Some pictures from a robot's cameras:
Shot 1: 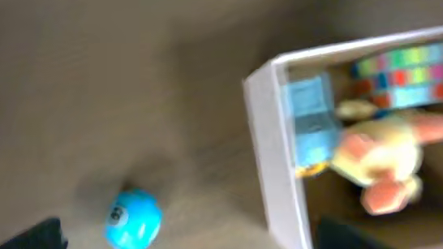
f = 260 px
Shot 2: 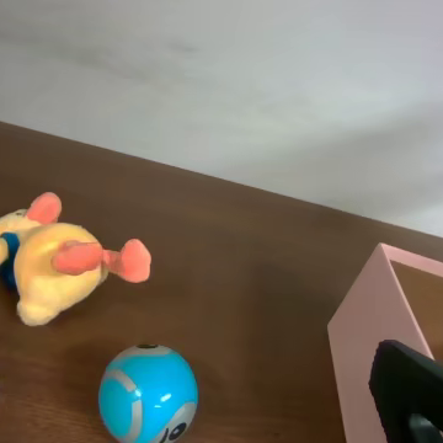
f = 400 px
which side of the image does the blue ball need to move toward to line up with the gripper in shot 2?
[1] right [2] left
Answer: 1
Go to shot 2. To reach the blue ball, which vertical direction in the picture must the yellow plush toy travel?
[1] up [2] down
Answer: 2
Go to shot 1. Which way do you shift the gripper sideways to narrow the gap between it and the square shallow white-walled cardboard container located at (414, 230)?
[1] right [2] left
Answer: 1
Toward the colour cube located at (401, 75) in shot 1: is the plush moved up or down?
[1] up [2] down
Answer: 1
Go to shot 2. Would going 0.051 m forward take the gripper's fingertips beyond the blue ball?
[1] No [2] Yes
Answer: 1
